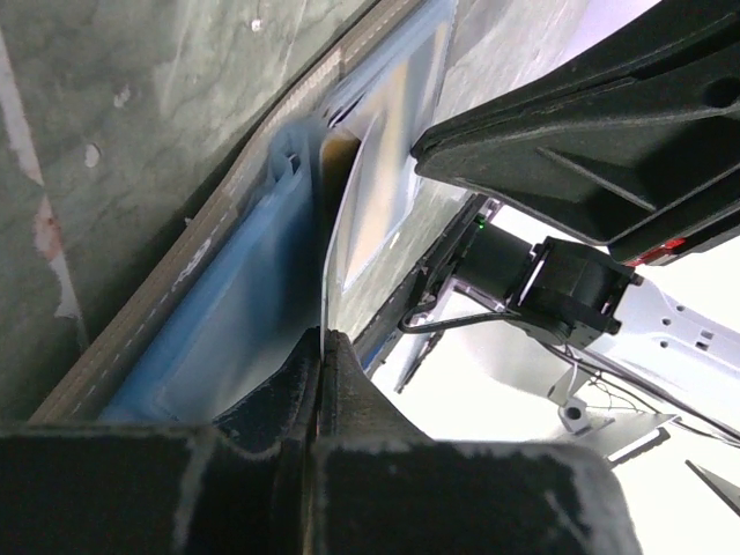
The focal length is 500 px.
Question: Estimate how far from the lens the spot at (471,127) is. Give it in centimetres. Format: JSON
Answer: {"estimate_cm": 15.3}

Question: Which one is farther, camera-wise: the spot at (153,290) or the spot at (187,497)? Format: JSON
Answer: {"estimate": "spot at (153,290)"}

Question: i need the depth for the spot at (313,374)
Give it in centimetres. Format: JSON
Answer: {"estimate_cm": 10.4}

